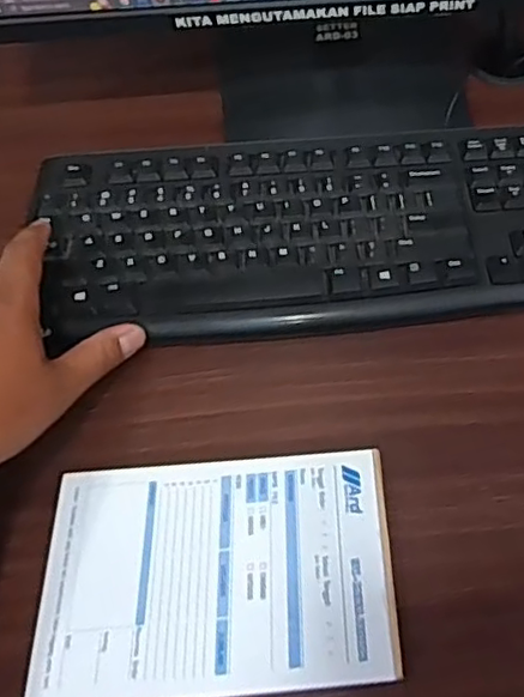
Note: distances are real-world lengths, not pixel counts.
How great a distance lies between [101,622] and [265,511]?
0.291ft

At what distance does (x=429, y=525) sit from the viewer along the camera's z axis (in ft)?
1.212

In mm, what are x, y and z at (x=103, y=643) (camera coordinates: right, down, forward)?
(-70, 132, 360)

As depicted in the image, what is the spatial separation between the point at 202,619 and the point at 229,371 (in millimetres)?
131

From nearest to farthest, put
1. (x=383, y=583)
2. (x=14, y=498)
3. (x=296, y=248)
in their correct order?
(x=383, y=583) → (x=14, y=498) → (x=296, y=248)

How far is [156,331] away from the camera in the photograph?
0.434 metres

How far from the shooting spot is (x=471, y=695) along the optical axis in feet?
1.102

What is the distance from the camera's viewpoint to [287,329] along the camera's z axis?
42.7 centimetres

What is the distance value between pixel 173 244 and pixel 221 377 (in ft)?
0.309

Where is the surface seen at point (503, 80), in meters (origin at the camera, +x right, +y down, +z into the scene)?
(0.200, -0.222, 0.536)

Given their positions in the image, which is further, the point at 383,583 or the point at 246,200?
the point at 246,200

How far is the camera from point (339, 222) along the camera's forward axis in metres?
0.447

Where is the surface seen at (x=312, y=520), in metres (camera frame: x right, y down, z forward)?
(0.027, 0.085, 0.373)

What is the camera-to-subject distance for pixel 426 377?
0.409m

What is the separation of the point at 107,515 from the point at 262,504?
3.11 inches

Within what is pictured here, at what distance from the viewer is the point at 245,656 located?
13.72 inches

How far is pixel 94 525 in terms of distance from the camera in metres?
0.387

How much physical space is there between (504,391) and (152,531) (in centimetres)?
20.4

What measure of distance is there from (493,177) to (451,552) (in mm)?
243

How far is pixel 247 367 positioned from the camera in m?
0.425

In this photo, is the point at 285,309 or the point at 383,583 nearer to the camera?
the point at 383,583

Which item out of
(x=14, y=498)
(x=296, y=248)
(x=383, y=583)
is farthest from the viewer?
(x=296, y=248)
